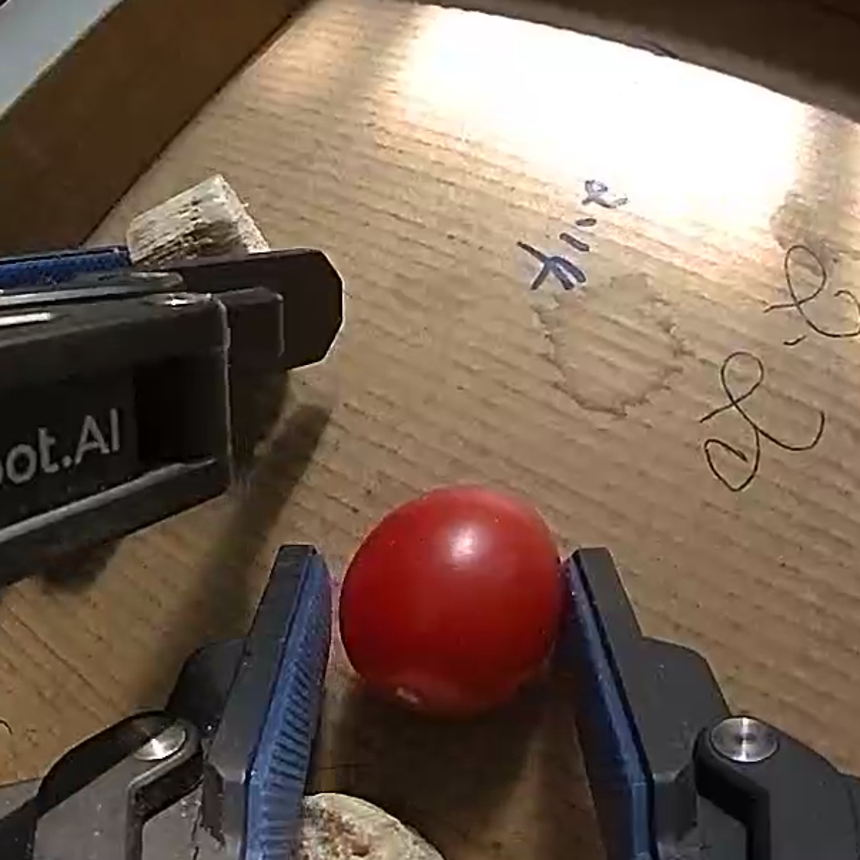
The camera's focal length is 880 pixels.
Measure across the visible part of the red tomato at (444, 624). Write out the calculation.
Actual size ≈ 3.1 cm
Endpoints: (416, 709), (490, 487)
Apparent size = √((490 - 416)² + (709 - 487)²) = 234 px
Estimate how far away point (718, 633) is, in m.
0.119
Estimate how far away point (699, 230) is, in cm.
15.6
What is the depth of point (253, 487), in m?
0.147
